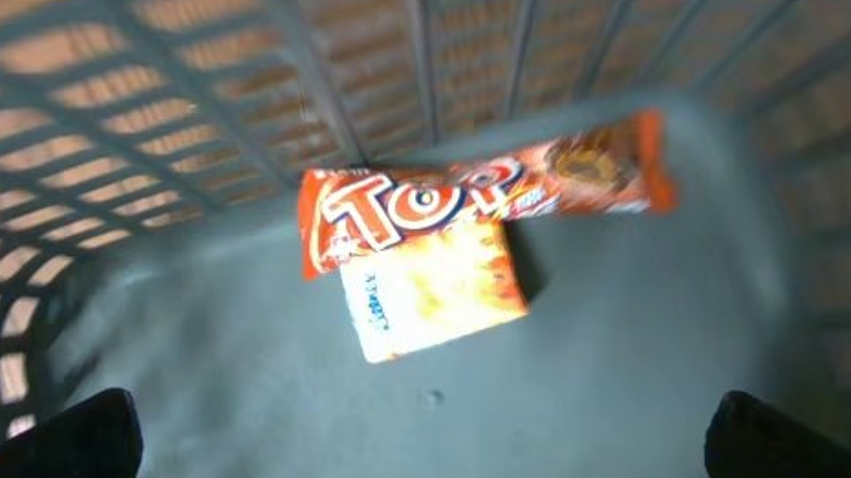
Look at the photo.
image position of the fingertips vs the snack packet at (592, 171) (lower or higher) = lower
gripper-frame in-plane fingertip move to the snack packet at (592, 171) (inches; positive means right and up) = [3.1, -1.1]
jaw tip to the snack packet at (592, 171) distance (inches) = 7.9
